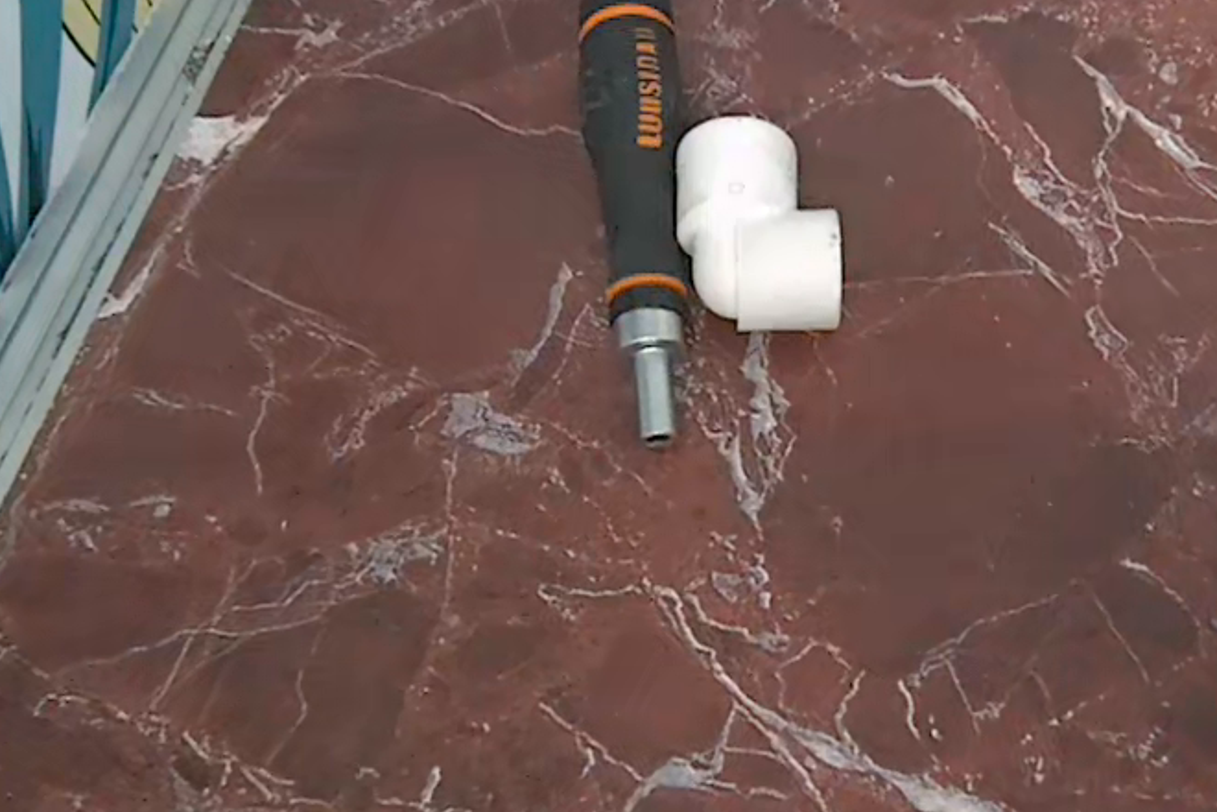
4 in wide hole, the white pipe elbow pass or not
yes

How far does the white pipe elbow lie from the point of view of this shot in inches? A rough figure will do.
14 in from the camera.

